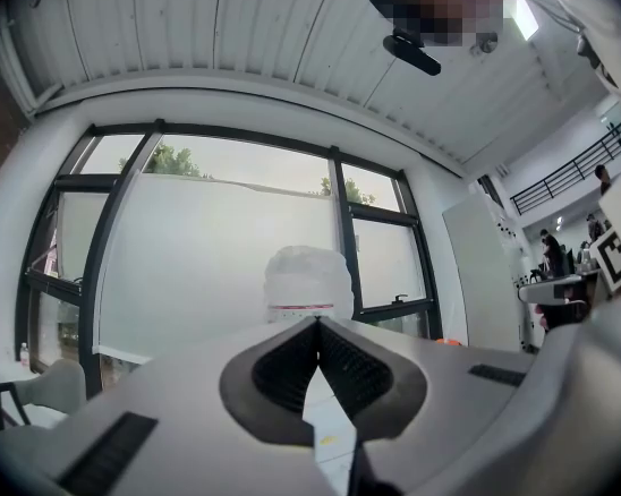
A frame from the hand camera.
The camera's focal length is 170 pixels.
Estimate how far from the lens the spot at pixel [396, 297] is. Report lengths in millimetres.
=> 1238 millimetres
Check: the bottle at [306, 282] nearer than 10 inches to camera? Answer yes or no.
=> no
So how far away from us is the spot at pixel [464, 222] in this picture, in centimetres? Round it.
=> 111 centimetres
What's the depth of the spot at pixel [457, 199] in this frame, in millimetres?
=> 1583 millimetres
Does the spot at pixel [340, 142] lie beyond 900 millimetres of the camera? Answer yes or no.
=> yes
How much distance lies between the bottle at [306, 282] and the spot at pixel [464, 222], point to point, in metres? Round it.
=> 1.47 metres
